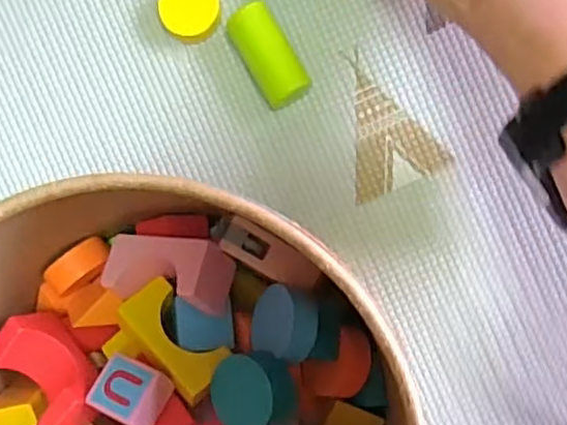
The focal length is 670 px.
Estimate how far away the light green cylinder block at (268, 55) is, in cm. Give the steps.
Opposite edges: (240, 7), (294, 101)
True span ≈ 6.9 cm
Apparent span = √((294 - 240)² + (101 - 7)²) = 108 px
Depth = focal length · true span / apparent span = 670 · 6.9 / 108 = 42.8 cm
